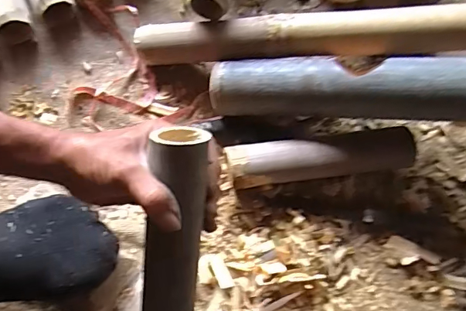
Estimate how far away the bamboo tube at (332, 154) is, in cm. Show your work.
Opposite edges: (228, 169), (416, 146)
Actual span ≈ 24.6 cm
Span in the image = √((416 − 228)² + (169 − 146)²) = 189 px
Focal length ≈ 440 px
Distance = focal length × actual span ÷ span in the image = 440 × 24.6 ÷ 189 = 57.3 cm
